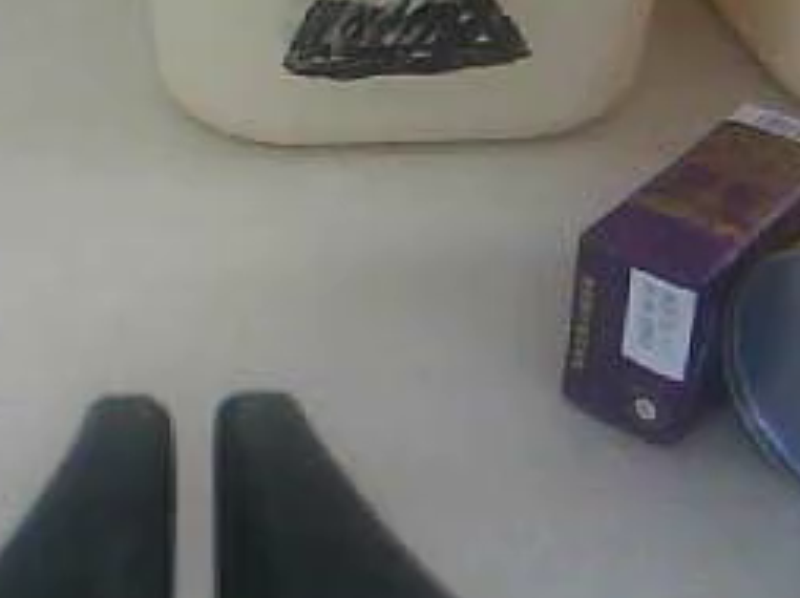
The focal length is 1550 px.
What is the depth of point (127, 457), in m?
0.106
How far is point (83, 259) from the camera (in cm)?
45.0
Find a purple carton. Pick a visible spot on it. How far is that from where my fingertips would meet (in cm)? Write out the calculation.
Where the fingertips would meet: at (220, 560), depth ≈ 12.0 cm
Purple carton: at (694, 269), depth ≈ 35.6 cm
Forward = object depth - fingertip depth = 35.6 - 12.0 = 23.6 cm
Right of the fingertips ≈ 11.2 cm
Down from the fingertips ≈ -0.4 cm
Straight-line distance = sqrt(forward^2 + right^2 + down^2) = sqrt(23.6^2 + 11.2^2 + (-0.4)^2) = 26.1 cm
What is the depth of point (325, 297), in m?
0.432
